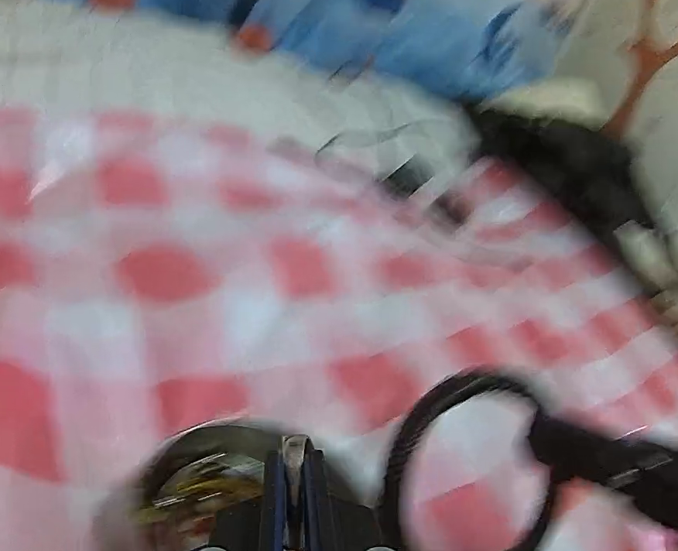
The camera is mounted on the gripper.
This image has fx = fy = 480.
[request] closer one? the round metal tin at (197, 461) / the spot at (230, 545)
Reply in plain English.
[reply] That's the spot at (230, 545).
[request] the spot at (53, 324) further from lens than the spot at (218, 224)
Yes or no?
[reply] No.
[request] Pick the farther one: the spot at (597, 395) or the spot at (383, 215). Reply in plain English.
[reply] The spot at (383, 215), by depth.
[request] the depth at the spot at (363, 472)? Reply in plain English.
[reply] I'd say 235 mm.
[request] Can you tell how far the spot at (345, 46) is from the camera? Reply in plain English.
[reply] Maybe 835 mm.
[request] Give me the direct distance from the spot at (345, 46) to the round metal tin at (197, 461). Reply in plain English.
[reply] Approximately 846 mm.
